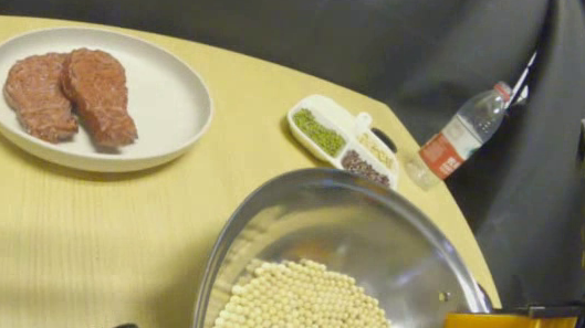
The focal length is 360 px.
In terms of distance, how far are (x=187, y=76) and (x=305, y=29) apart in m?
0.314

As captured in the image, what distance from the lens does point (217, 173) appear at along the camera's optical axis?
1.018 ft

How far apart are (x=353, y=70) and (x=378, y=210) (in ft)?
1.637

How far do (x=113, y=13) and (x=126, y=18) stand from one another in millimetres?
21

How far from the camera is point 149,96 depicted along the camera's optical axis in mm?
322

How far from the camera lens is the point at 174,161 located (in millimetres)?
288

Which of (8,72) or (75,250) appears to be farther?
(8,72)

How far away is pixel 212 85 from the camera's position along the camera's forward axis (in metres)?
0.426

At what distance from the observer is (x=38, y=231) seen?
169 mm

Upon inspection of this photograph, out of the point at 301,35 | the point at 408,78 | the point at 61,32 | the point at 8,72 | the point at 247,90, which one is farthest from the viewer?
the point at 408,78

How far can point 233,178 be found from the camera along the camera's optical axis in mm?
320

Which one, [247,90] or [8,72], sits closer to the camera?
[8,72]

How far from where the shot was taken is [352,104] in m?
0.686

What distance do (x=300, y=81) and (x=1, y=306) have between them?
0.573m

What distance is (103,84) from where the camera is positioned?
267 millimetres

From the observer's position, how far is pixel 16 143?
0.183 meters

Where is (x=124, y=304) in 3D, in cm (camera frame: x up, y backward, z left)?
(-9.5, -17.6, 9.4)

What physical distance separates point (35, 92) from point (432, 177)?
0.576 m

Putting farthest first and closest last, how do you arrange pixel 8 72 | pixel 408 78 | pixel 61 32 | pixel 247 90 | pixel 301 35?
pixel 408 78
pixel 301 35
pixel 247 90
pixel 61 32
pixel 8 72

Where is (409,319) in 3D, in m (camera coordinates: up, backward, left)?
(-0.145, -0.281, -0.120)

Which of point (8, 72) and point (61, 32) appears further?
point (61, 32)

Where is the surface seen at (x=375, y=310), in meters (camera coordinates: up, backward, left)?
(-0.134, -0.279, -0.083)

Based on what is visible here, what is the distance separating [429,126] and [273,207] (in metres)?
0.821
